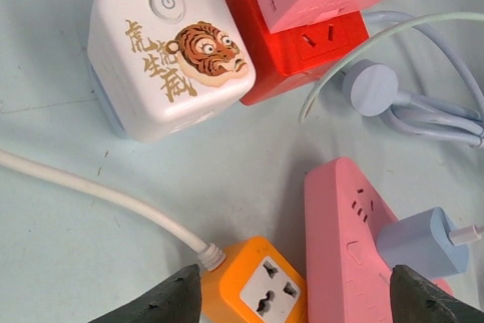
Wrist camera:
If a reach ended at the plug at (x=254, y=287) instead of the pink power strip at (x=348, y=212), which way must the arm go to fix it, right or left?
right

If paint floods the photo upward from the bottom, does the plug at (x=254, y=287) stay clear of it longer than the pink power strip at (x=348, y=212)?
no

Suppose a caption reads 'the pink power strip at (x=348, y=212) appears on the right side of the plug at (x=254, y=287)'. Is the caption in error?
no

